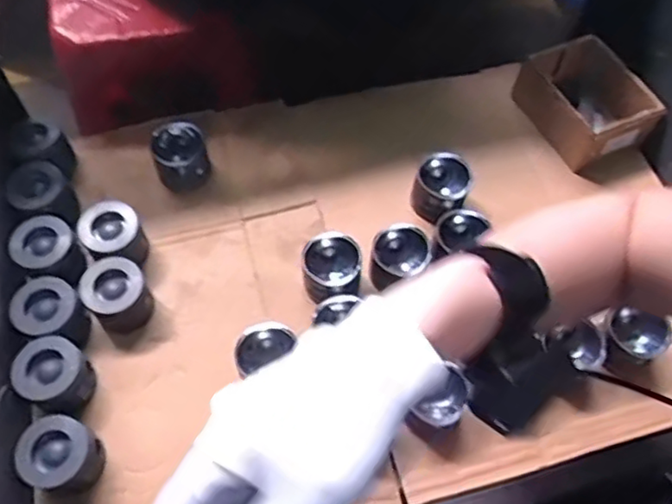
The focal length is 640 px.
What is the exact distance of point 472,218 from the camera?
3.103 ft

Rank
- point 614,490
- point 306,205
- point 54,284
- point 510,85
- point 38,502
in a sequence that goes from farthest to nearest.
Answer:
point 510,85 > point 306,205 > point 54,284 > point 38,502 > point 614,490

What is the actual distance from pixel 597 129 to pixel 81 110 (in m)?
0.868

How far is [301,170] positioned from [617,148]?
51.4 cm

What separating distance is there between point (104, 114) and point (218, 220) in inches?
12.78

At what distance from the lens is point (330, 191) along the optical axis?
1027 mm

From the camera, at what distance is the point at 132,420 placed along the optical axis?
864 mm

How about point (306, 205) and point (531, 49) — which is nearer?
point (306, 205)

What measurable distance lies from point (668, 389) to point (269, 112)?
77.6cm

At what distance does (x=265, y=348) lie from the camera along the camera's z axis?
86.5 cm

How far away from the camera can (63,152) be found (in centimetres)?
102.7

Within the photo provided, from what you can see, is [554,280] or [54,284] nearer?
[554,280]

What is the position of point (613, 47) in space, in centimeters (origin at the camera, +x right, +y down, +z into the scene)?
(46.9, -34.6, 108.3)

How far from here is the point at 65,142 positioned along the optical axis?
1040mm

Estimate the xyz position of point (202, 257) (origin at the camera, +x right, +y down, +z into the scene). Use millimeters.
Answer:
(-205, 9, 983)

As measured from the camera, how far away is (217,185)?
1055 millimetres

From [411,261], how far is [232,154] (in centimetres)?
36.0

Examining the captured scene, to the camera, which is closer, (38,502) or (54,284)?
(38,502)

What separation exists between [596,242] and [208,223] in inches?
28.63

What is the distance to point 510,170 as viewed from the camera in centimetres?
107.7

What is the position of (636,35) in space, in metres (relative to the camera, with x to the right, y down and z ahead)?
(0.487, -0.351, 1.041)

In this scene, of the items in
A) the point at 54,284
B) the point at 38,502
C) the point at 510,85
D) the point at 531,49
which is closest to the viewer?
the point at 38,502

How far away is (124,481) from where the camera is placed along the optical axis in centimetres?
83.2
